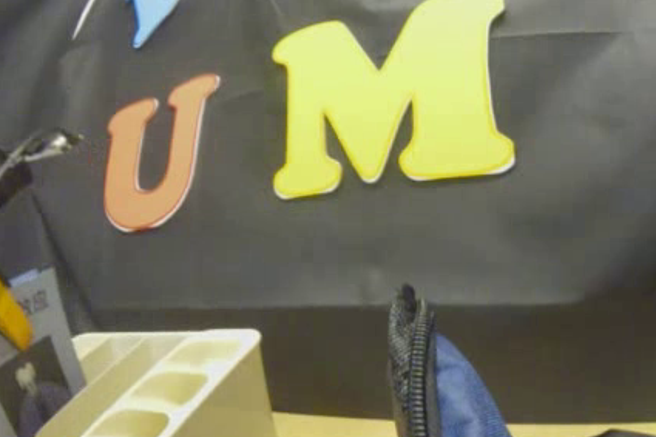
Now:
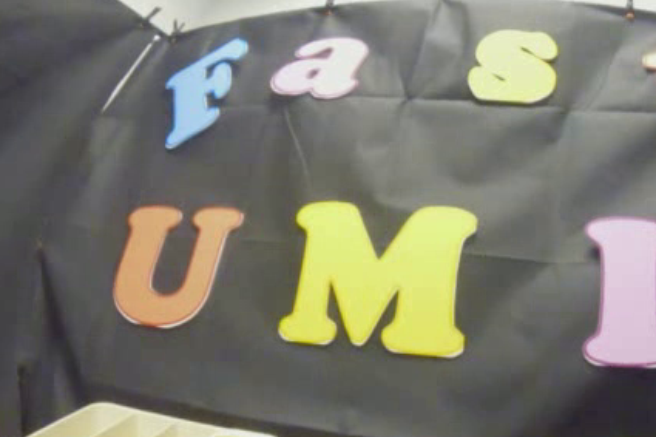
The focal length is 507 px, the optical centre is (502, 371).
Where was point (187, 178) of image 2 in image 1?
[158, 66]
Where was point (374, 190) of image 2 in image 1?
[361, 0]
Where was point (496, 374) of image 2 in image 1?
[569, 187]
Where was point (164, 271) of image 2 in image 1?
[148, 164]
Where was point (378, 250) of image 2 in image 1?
[378, 61]
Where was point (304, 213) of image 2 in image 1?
[281, 48]
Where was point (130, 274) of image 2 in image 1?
[116, 180]
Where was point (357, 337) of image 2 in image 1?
[369, 172]
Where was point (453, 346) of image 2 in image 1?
[500, 157]
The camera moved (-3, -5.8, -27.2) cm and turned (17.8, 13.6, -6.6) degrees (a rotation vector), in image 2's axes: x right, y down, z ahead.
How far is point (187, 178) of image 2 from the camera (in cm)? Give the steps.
Match in image 1: (158, 66)
Lens distortion: too large to triangulate
Depth by eye ≈ 91.6 cm
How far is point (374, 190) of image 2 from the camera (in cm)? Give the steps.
Match in image 1: (361, 0)
Lens distortion: too large to triangulate
Depth by eye ≈ 90.5 cm
